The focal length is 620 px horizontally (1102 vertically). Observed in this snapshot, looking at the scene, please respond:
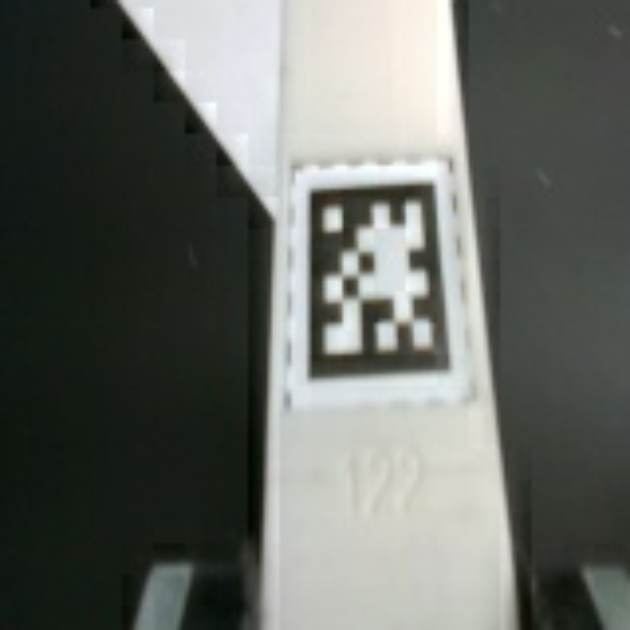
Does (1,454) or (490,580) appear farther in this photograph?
(1,454)

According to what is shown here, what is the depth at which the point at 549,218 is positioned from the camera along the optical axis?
0.21 m

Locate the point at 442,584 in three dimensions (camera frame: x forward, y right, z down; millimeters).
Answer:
(80, 17, 20)

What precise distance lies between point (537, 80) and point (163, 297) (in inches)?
5.44

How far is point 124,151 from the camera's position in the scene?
214 mm

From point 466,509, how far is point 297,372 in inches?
1.02

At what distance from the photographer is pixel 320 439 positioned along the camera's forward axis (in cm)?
8.7

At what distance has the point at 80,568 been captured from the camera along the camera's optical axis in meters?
0.18

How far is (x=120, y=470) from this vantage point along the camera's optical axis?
18.7 cm

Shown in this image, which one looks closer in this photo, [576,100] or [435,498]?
[435,498]

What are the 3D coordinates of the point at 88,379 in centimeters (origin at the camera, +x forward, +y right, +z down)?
(19.4, -6.8, 1.1)

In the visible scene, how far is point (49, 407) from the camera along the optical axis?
0.19m

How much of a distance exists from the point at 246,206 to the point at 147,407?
0.05m

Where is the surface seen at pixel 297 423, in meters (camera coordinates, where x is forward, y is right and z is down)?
(0.088, -0.002, 0.009)

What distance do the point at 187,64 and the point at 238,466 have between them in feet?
0.29

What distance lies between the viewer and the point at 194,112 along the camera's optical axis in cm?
21.9

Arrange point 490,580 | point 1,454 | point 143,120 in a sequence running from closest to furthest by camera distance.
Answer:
point 490,580
point 1,454
point 143,120

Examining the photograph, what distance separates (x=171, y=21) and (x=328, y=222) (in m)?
0.15

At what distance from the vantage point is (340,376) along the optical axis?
0.292ft

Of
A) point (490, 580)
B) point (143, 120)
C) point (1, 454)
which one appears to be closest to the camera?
point (490, 580)

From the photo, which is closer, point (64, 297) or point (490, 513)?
point (490, 513)

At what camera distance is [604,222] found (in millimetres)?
207

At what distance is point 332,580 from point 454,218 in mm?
37
